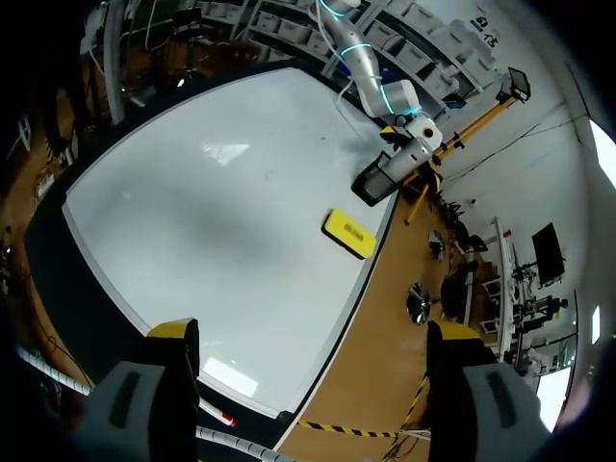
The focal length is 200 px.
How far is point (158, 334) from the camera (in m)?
0.062
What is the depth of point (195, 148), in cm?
32.3
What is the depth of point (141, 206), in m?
0.243
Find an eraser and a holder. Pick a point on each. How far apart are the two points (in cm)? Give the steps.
Eraser: at (350, 234), depth ≈ 38.0 cm
Holder: at (377, 180), depth ≈ 41.5 cm
Gap across the image ≈ 13.6 cm
Depth gap = 41.5 - 38.0 = 3.5 cm
Distance = √(gap across the image² + depth gap²) = √(13.6² + 3.5²) = 14.0 cm
